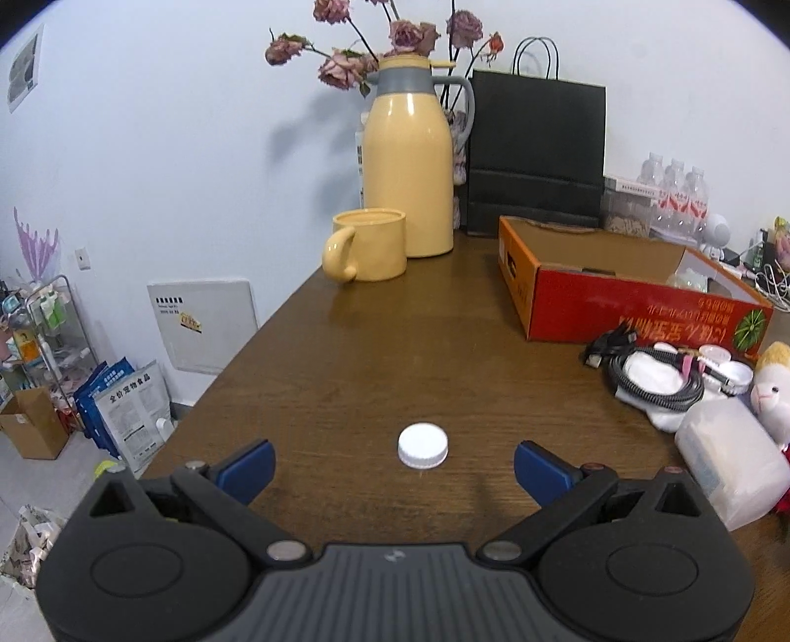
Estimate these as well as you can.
camera depth of the yellow mug at 367,243	431mm
required jaw opening for the lone white cap at 422,444	30mm
farther from camera (the yellow thermos at 407,167 vs the lone white cap at 422,444)	the yellow thermos
sensor-to-red cardboard box at 636,302 distance	283mm
